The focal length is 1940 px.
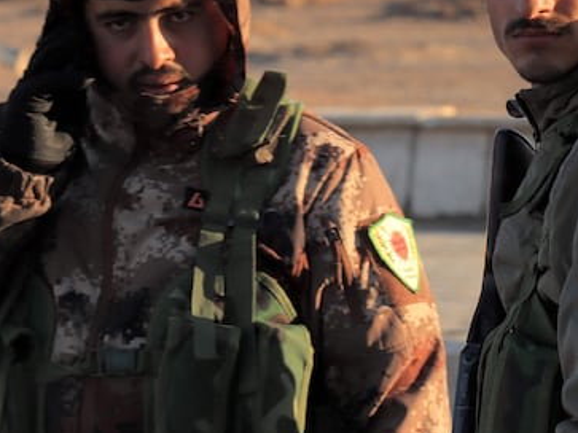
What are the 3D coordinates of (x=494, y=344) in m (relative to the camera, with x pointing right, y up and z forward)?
(0.25, -0.16, 2.37)

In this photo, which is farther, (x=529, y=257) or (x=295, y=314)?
(x=295, y=314)

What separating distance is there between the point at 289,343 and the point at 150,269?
10.2 inches

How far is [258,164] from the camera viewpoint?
9.56ft

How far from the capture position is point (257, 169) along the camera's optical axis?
9.55 ft

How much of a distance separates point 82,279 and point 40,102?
273 millimetres

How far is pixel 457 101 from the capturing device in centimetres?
1738

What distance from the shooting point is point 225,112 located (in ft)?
9.74

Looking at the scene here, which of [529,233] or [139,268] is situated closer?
[529,233]

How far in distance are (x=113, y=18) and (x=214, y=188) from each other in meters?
0.33

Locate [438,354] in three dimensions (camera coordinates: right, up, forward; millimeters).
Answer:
(227, -208, 2944)

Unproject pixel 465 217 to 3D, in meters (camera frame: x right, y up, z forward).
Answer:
(0.98, 0.00, 10.74)

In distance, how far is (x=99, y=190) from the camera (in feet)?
9.74

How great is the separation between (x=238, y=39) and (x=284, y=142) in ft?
0.71

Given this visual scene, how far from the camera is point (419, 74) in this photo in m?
20.4

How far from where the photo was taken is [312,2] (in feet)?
108

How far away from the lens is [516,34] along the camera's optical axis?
96.2 inches

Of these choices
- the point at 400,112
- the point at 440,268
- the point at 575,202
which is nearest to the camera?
the point at 575,202

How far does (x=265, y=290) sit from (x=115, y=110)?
381 millimetres

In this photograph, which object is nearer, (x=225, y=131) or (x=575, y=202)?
(x=575, y=202)

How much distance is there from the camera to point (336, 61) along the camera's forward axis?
2227 cm

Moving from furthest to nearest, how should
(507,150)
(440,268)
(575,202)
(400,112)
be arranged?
1. (400,112)
2. (440,268)
3. (507,150)
4. (575,202)

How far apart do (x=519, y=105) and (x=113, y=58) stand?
726 mm
